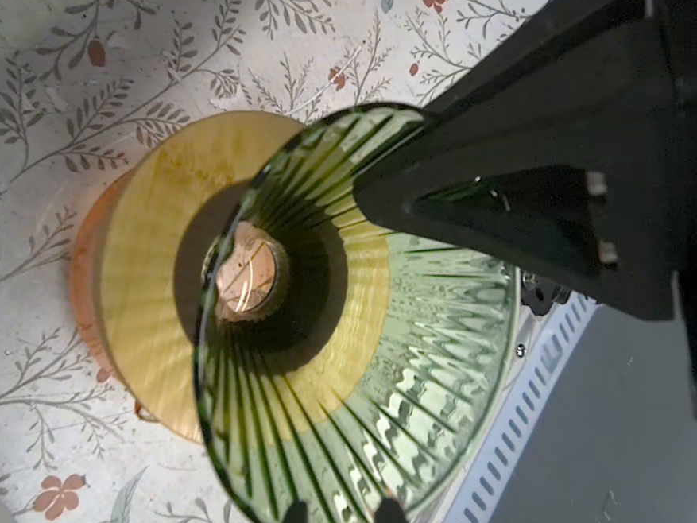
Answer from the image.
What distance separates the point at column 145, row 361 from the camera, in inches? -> Somewhere near 5.8 in.
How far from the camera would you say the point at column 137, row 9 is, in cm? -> It's roughly 23.8 cm from the lens.
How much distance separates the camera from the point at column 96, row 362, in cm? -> I'd estimate 23.4 cm.
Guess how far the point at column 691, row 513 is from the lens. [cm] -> Roughly 55.8 cm.
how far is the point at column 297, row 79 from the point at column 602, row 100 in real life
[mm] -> It's about 220 mm.
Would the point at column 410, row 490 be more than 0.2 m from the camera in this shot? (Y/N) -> N
